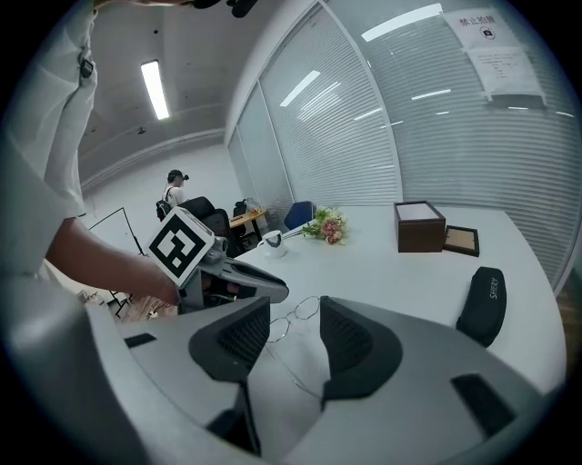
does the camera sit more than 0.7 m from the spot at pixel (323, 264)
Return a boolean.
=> false
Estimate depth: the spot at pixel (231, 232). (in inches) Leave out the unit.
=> 43.7
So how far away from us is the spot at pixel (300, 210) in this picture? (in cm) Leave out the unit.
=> 139.2
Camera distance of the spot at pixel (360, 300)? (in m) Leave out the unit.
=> 0.248
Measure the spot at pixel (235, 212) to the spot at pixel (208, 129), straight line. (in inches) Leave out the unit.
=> 84.8
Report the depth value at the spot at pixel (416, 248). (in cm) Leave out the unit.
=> 30.3
